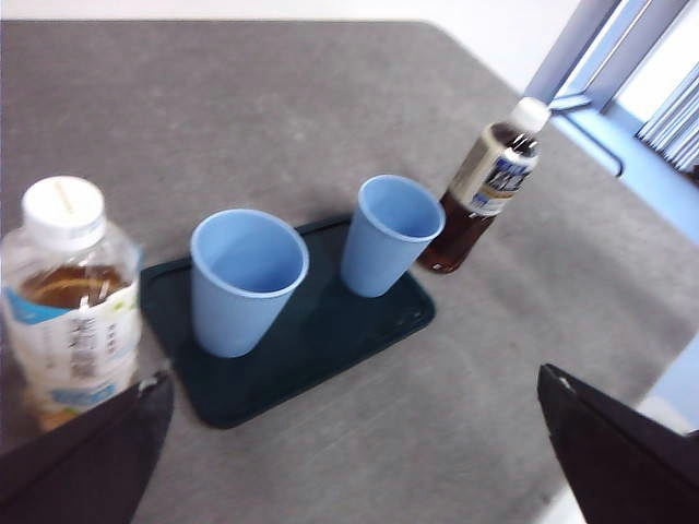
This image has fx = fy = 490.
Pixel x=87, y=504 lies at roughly 3.5 inches from the camera.
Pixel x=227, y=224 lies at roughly 14.9 inches from the camera.
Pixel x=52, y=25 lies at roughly 24.5 inches from the camera.
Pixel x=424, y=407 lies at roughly 18.0 inches from the camera.
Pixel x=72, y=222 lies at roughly 8.3 inches from the camera.
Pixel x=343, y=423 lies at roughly 16.6 inches from the camera.
